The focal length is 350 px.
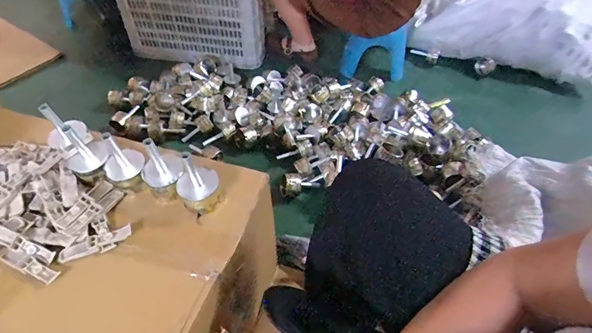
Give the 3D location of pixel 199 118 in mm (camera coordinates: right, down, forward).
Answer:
(-306, -152, 1126)

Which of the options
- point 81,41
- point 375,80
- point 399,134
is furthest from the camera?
point 81,41

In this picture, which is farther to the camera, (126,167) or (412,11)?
(412,11)

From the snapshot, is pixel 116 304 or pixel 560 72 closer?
pixel 116 304

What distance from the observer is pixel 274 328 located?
758 millimetres

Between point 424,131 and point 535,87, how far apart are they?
2.178ft

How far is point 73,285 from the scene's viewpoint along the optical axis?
46.4cm

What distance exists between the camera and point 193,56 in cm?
143.7

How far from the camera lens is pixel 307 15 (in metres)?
1.297

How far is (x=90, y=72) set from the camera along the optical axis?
1.643 m

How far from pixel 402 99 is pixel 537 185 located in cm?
50.3

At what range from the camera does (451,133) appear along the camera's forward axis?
95.0cm

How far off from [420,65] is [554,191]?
873 mm

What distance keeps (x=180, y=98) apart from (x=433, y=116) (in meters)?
0.811

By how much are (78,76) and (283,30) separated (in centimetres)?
99.6

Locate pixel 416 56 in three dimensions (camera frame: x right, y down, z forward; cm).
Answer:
(48.4, -44.1, 142.7)

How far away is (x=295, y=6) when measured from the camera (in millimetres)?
1292

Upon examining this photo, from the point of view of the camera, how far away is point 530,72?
1.300m

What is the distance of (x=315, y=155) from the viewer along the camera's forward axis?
1044 mm

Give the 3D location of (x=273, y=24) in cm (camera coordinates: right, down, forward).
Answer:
(-9.3, -57.8, 144.6)

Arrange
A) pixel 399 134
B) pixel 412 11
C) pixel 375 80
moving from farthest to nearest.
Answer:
pixel 375 80
pixel 412 11
pixel 399 134

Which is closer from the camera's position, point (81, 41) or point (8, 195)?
point (8, 195)

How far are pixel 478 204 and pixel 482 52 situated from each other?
0.804 meters
